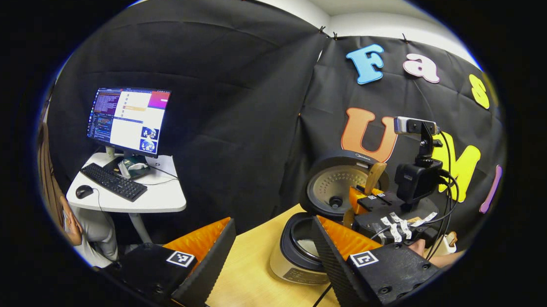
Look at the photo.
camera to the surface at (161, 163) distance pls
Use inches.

23.8 in

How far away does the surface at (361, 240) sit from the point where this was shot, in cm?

8.4 cm

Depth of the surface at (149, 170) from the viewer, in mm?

516 mm

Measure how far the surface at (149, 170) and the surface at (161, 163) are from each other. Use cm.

9.2 cm

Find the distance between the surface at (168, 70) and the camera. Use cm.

49.2 cm

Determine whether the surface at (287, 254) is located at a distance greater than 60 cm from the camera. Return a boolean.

False

